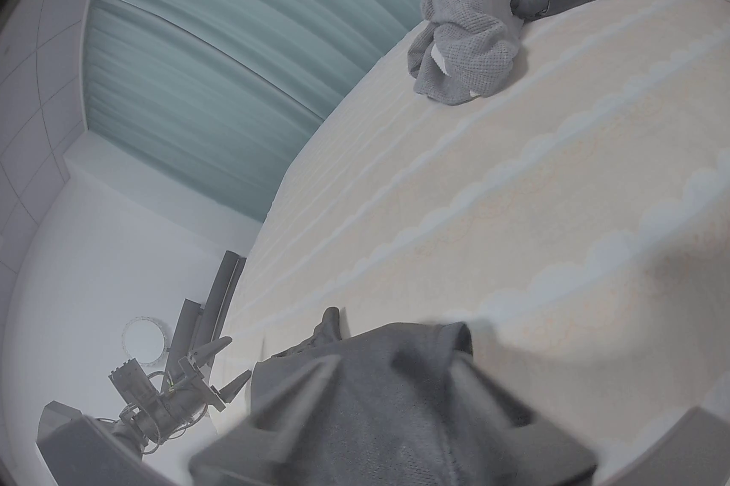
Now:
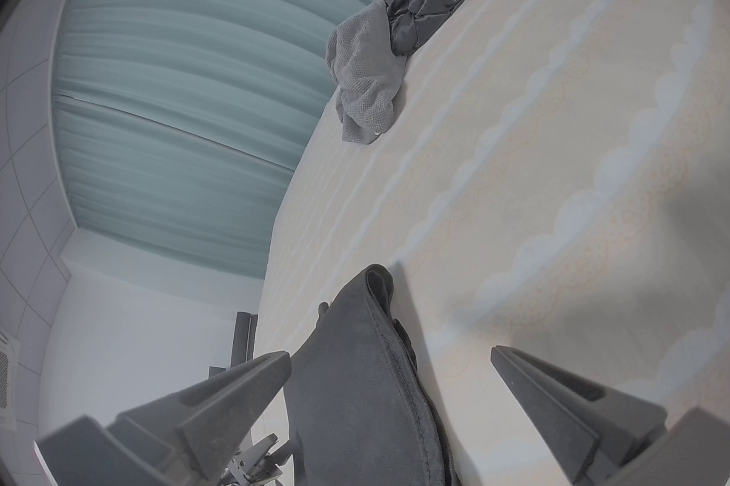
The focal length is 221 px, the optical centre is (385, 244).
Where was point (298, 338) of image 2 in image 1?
[284, 324]
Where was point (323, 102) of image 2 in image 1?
[377, 54]
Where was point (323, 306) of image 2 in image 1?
[333, 312]
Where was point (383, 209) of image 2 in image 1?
[480, 207]
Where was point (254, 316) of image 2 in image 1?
[242, 260]
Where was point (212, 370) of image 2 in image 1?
[187, 305]
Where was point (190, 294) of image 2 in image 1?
[184, 221]
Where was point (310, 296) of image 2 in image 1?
[312, 279]
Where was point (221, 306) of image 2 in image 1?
[212, 241]
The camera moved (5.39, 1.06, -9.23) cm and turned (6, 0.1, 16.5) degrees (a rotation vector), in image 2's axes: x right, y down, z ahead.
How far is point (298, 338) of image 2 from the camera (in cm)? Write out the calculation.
Match in image 1: (284, 324)
Lens distortion: too large to triangulate
Depth ~ 37.0 cm
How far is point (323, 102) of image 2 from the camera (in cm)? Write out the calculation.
Match in image 1: (377, 54)
Lens distortion: too large to triangulate
Depth ~ 123.3 cm
